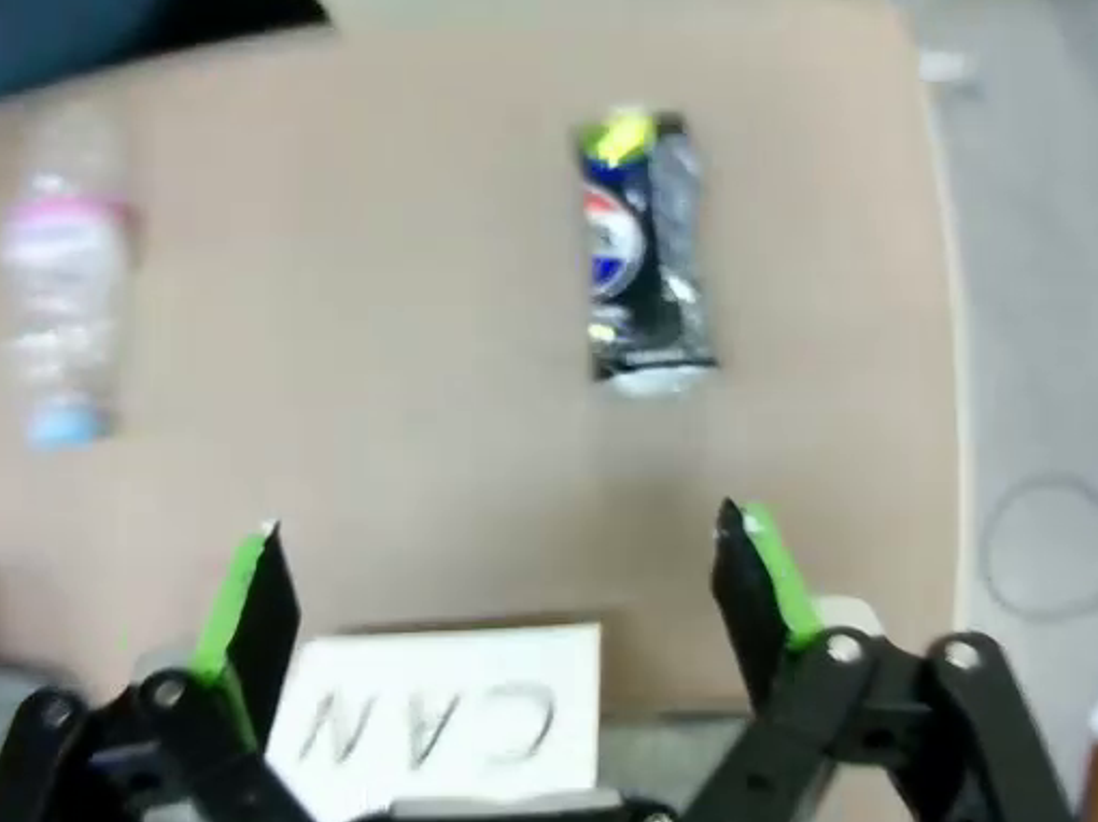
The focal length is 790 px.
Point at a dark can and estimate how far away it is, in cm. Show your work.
Position in the image: (649, 254)
Edges: (589, 254), (698, 244)
Apparent size = sqrt((698 - 589)^2 + (254 - 244)^2) = 109 px
Physical size ≈ 4.3 cm
Distance = focal length * physical size / apparent size = 790 * 4.3 / 109 = 31.2 cm
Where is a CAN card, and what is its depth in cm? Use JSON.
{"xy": [431, 730], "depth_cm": 27.0}
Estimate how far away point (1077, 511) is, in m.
1.00
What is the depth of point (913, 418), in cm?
31.0
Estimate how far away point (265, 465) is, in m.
0.36
